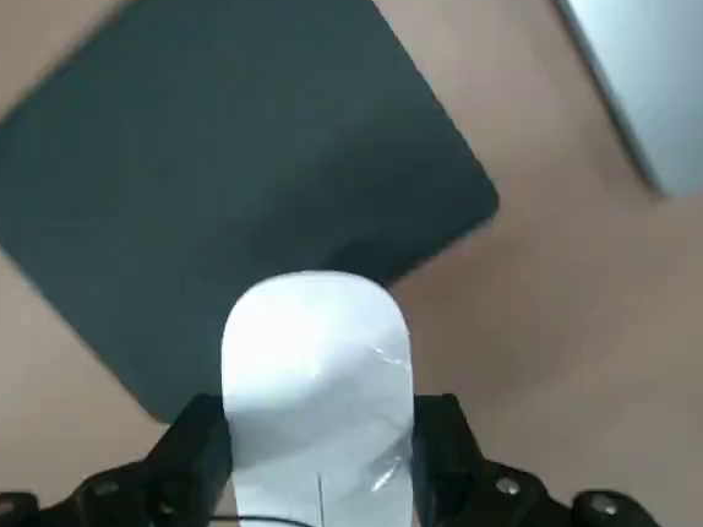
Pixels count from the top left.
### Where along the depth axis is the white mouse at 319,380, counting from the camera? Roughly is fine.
129 millimeters

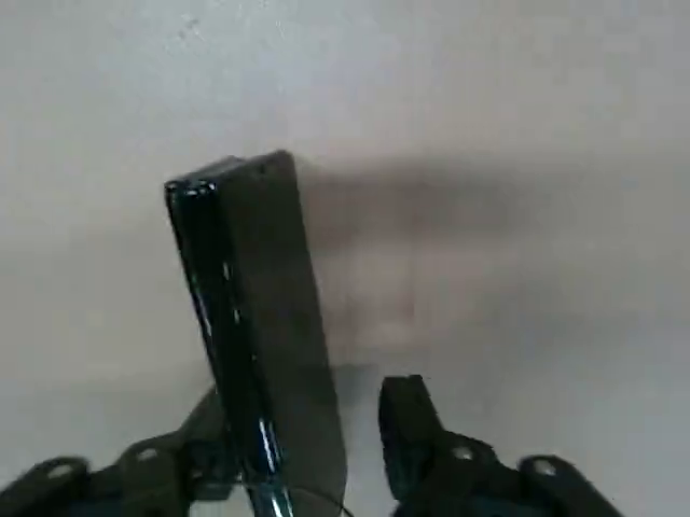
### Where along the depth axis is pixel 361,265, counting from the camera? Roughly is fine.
167 millimeters

